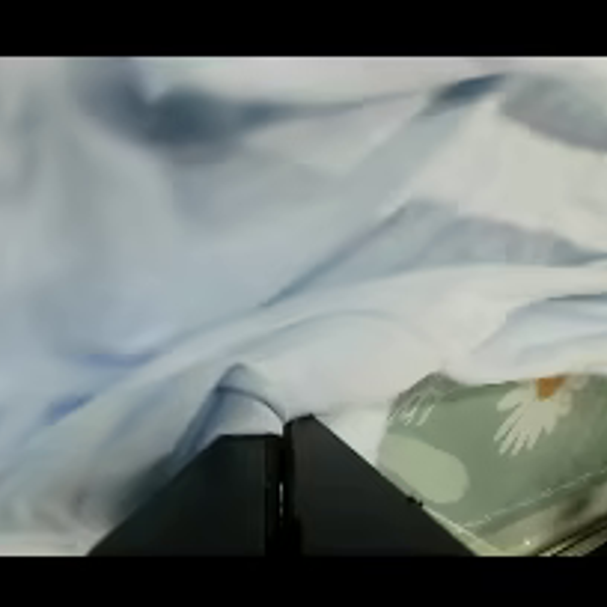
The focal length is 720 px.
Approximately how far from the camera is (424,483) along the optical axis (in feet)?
1.335

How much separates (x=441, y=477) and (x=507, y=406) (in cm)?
5.9

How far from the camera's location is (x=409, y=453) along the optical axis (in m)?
0.380

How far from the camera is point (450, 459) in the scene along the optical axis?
416 mm

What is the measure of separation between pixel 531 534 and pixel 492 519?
0.292 feet

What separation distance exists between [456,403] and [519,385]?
6.3 cm

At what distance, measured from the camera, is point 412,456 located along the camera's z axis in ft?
1.257

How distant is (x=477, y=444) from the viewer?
0.430 metres

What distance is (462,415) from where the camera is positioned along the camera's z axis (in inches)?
15.69

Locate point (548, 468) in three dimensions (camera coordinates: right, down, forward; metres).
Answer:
(0.182, 0.123, 0.530)

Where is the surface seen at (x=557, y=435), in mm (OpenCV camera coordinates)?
(182, 95, 511)

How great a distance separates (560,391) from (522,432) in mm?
40

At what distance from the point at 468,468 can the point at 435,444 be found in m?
0.057

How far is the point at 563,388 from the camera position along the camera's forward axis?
47.7 cm

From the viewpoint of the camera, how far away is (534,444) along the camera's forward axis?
0.490 metres

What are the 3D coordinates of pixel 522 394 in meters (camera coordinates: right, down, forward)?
(0.134, 0.056, 0.438)

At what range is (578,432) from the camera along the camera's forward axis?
53.6 centimetres
